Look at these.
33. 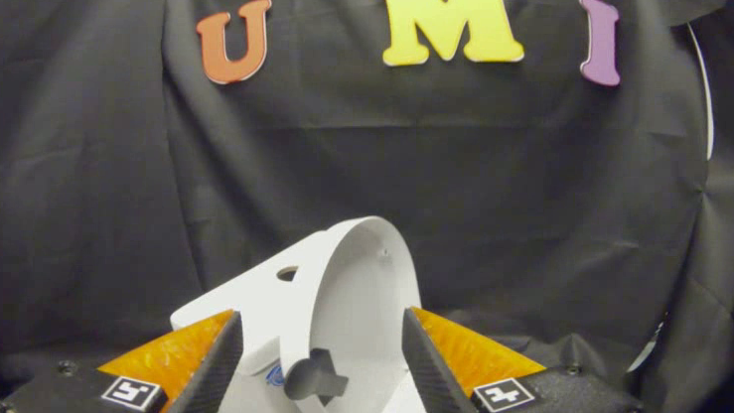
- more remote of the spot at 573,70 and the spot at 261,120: The spot at 261,120.
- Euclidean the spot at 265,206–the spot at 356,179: 13.7in.
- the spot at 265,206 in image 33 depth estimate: 42.6in.
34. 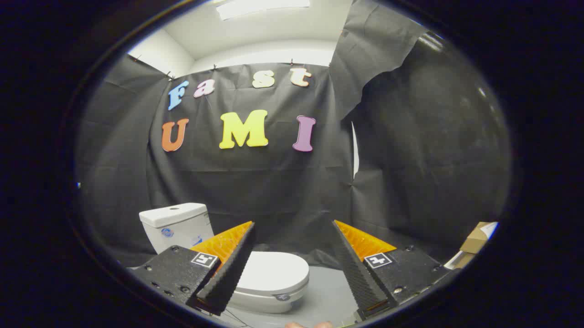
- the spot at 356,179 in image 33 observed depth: 38.9in.
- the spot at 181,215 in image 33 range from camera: 44.7in.
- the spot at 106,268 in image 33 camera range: 34.3in.
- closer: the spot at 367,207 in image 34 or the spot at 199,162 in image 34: The spot at 367,207 in image 34.
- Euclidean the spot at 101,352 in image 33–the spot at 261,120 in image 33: 50.9in.
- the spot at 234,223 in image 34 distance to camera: 41.8in.
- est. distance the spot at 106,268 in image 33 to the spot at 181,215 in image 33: 16.1in.
